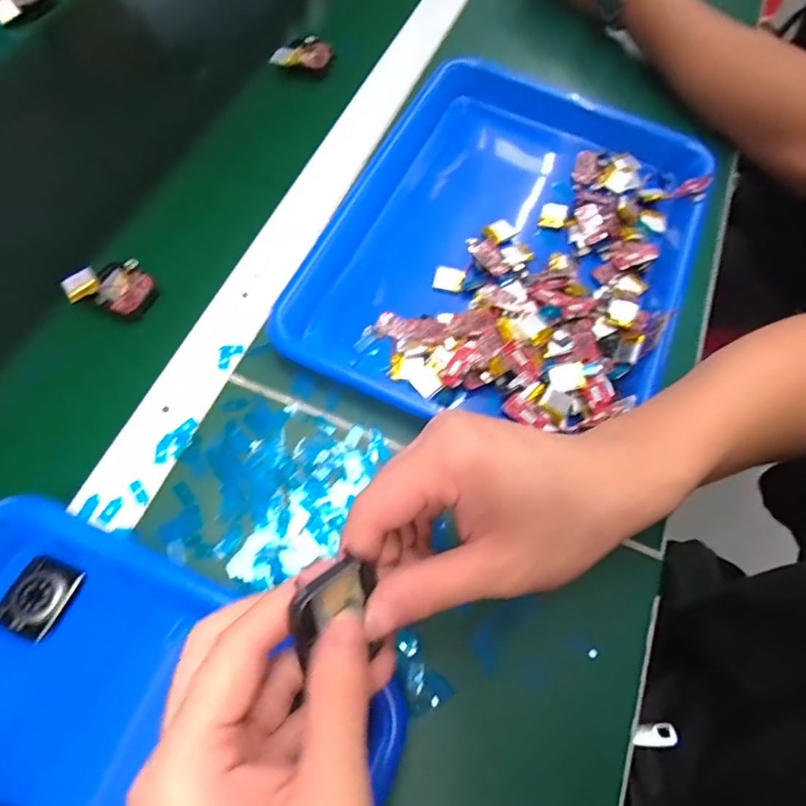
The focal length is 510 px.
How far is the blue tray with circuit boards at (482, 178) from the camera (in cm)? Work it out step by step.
Endpoints: (306, 255), (663, 384)
True size ≈ 28.0 cm
Size in the image = √((663 − 306)² + (384 − 255)²) = 380 px
Distance = focal length × true size / size in the image = 510 × 28.0 / 380 = 37.6 cm
